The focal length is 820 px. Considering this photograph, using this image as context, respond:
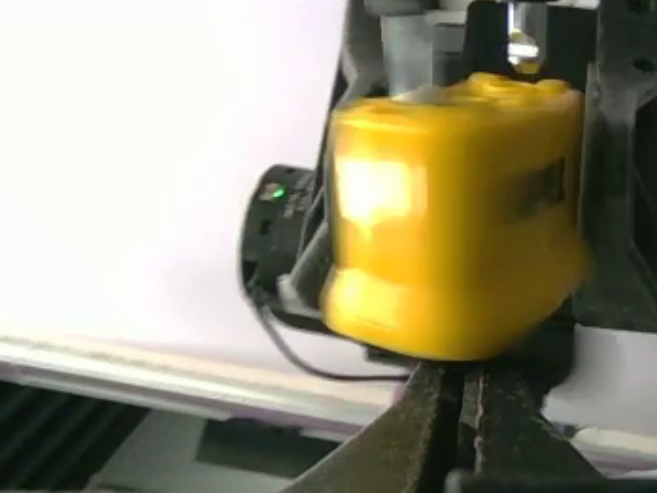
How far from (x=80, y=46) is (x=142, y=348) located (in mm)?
325

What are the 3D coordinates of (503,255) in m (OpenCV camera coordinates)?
(0.026, 0.001, 0.118)

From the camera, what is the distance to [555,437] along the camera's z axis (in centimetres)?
9.2

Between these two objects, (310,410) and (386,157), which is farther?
(310,410)

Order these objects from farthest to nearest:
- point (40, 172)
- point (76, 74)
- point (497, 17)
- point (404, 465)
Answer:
point (40, 172) → point (76, 74) → point (497, 17) → point (404, 465)

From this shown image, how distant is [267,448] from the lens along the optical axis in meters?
1.008

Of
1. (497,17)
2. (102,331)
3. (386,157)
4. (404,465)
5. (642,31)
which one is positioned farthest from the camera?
(102,331)

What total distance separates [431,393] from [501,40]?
14.9cm

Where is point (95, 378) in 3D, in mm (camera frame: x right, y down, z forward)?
(-235, 139, 923)

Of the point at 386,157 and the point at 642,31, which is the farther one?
the point at 642,31

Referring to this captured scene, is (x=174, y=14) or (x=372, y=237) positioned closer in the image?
(x=372, y=237)

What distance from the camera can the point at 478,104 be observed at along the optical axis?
0.121m

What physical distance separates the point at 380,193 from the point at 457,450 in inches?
1.71

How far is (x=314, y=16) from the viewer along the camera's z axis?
0.694 meters

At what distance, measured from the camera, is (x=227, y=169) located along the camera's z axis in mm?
791

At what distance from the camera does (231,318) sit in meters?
0.876

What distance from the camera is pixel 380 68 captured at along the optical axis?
0.205 meters

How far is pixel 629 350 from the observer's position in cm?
74.0

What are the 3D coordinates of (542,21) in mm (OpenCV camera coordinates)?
(63, -66, 234)

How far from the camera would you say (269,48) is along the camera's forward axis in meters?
0.721

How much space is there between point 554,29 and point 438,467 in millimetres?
180

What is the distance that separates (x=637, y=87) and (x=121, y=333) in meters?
0.816

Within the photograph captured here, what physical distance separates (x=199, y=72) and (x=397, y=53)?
1.863ft
